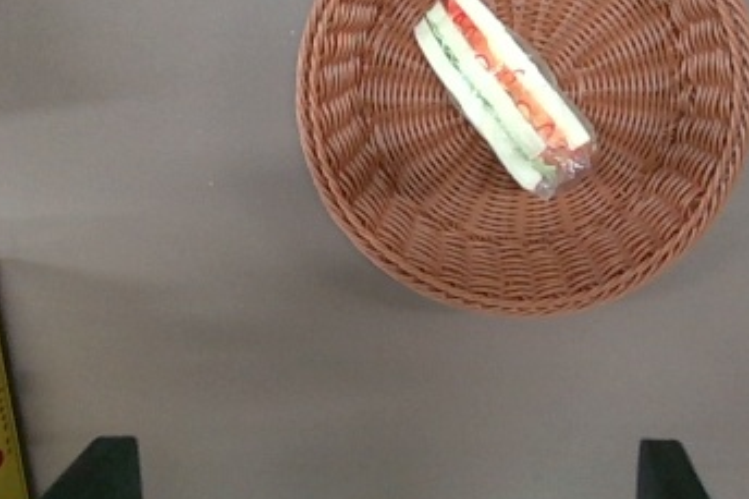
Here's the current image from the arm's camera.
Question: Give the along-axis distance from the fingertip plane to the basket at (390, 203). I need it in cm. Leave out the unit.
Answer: 42.6

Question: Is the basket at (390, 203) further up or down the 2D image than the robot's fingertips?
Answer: up

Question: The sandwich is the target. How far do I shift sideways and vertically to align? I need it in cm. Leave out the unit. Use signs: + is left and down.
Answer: [-3.9, -4.9]

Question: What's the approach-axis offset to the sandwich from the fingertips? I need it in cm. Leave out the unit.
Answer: 34.7

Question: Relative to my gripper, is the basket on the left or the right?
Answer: left

